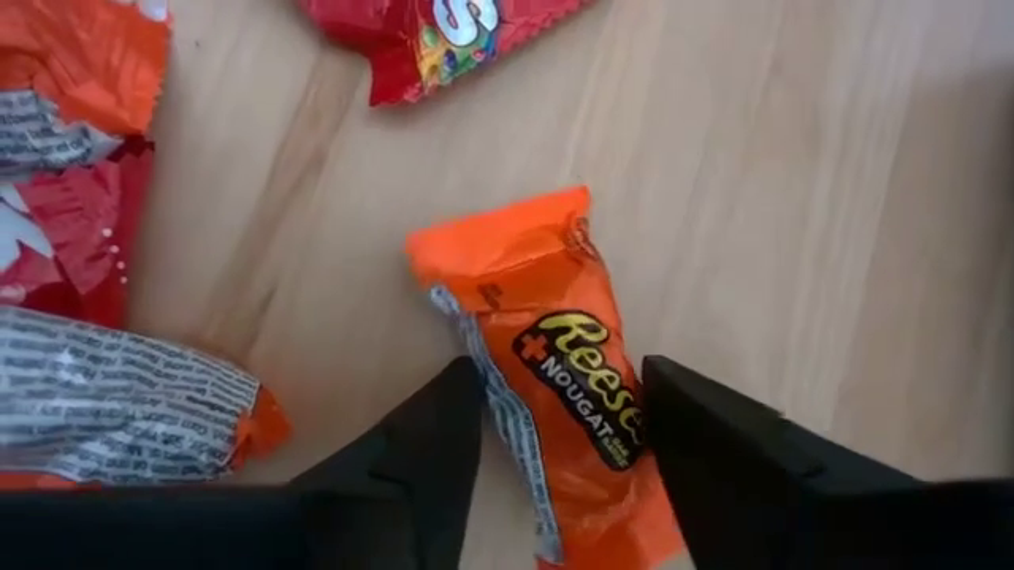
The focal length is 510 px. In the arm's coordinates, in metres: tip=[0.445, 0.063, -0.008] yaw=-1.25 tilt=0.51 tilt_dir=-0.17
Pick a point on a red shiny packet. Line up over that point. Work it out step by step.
Red shiny packet: at (428, 40)
Spot straight below the gripper: (561, 374)
Error right in the image ≈ -0.032 m
Error up in the image ≈ 0.063 m
Image right, in the arm's axes = (cos(yaw), sin(yaw)) = (cos(-1.25), sin(-1.25)) = (0.315, -0.949)
Image up, in the arm's axes = (-sin(yaw), cos(yaw)) = (0.949, 0.315)
Move = error right × image right + error up × image up = -0.032 × (0.315, -0.949) + 0.063 × (0.949, 0.315) = (0.050, 0.050) m
Goal = tip + move = (0.445, 0.063) + (0.050, 0.050) = (0.495, 0.113) m
Distance to move = √(0.050² + 0.050²) = 0.071 m
Lined up before the move (within 0.02 m)? 0.071 ≥ 0.02, so no
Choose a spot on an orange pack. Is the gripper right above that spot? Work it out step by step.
Orange pack: at (509, 268)
Spot straight below the gripper: (561, 374)
Error right in the image ≈ -0.018 m
Error up in the image ≈ 0.020 m
Image right, in the arm's axes = (cos(yaw), sin(yaw)) = (cos(-1.25), sin(-1.25)) = (0.315, -0.949)
Image up, in the arm's axes = (-sin(yaw), cos(yaw)) = (0.949, 0.315)
Move = error right × image right + error up × image up = -0.018 × (0.315, -0.949) + 0.020 × (0.949, 0.315) = (0.013, 0.023) m
Goal = tip + move = (0.445, 0.063) + (0.013, 0.023) = (0.458, 0.086) m
Distance to move = √(0.013² + 0.023²) = 0.026 m
Lined up (within 0.02 m)? 0.026 ≥ 0.02, so no
